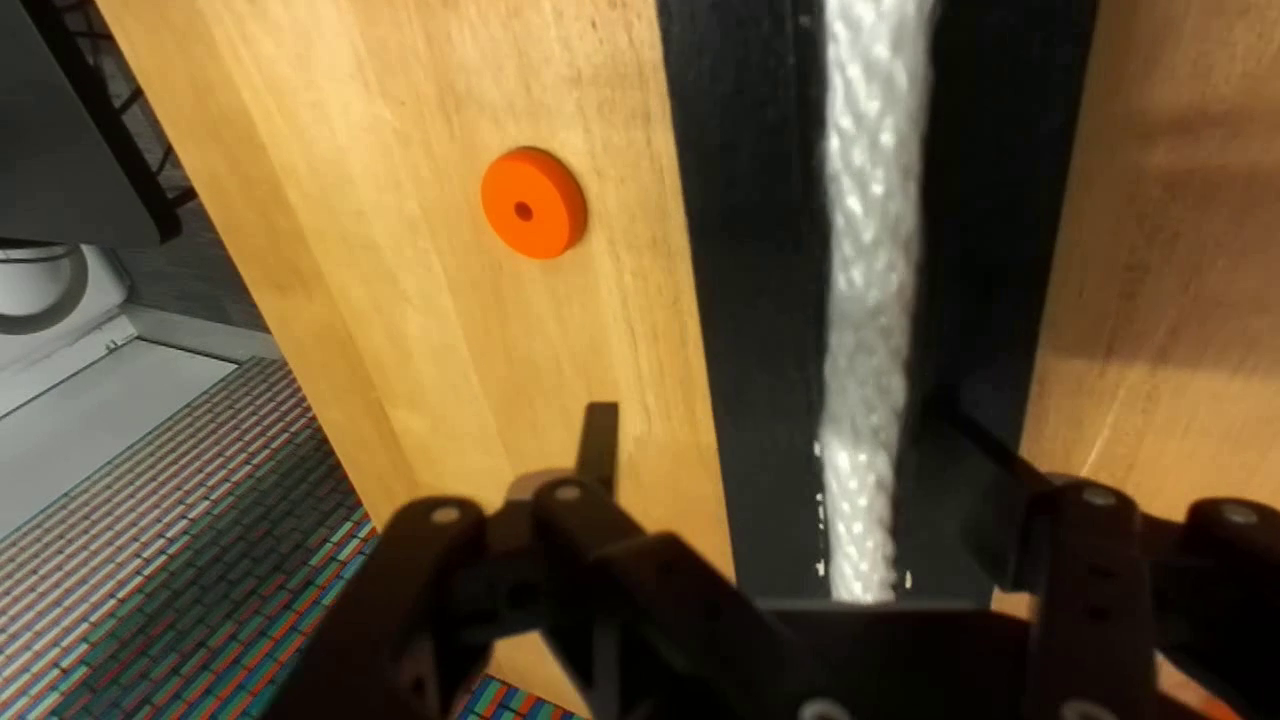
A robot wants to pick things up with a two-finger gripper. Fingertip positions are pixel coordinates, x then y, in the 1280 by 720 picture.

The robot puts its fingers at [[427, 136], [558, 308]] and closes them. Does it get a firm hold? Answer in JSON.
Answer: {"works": false, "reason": "slips"}

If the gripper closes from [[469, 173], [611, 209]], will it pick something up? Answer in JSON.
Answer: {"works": true}

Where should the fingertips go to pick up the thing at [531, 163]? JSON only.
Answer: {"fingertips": [[480, 126], [591, 268]]}

